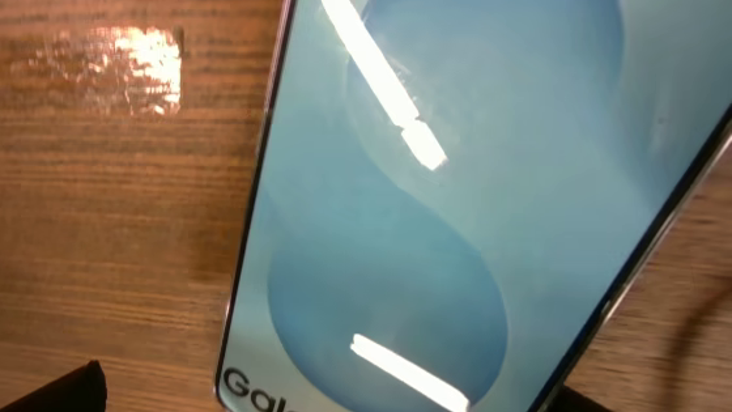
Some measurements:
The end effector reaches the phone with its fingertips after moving 1 inch to the right, 2 inches up and 0 inches forward.
